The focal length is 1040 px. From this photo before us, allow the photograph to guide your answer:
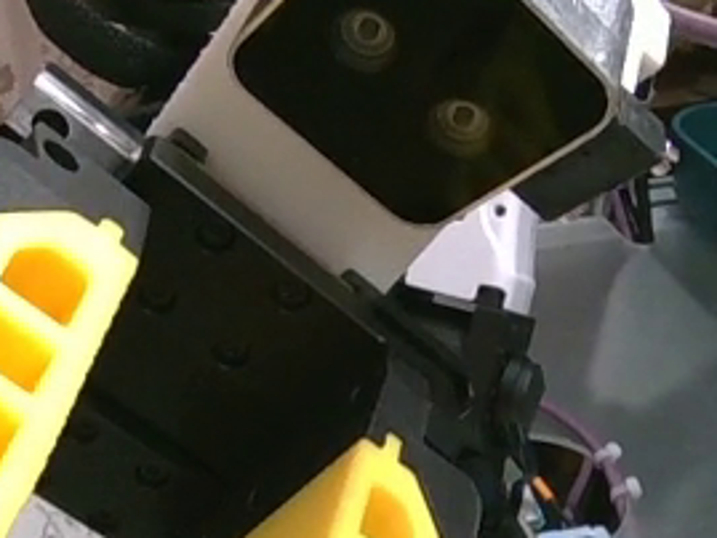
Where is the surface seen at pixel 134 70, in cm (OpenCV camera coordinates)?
(-4.8, -4.2, 22.3)

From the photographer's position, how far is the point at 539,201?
0.16m

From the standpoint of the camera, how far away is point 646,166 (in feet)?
0.48

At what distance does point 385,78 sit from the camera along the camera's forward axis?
5.82 inches

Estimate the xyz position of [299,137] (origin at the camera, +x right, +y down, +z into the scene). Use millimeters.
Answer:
(-9, -20, 160)

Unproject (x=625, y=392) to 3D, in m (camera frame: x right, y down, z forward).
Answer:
(0.170, 0.080, 0.667)

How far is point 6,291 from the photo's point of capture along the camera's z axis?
0.13 meters

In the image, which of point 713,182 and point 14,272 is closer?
point 14,272

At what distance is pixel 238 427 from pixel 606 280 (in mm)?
635

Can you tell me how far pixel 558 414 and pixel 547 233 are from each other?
0.25 meters

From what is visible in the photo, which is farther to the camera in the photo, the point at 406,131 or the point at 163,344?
the point at 163,344

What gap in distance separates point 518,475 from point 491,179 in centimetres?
45.8

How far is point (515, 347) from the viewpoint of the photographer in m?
0.48

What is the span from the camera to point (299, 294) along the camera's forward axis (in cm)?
17.1

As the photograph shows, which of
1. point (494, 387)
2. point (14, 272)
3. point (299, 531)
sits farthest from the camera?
point (494, 387)

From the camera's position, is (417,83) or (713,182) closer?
(417,83)

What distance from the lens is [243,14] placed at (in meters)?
0.15

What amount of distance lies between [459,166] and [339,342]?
38 mm

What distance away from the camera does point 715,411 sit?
0.65 metres

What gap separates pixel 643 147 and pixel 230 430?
85 millimetres

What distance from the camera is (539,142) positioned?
149 mm

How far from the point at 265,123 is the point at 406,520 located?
64 millimetres

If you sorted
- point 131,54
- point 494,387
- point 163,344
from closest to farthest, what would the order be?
point 163,344
point 131,54
point 494,387
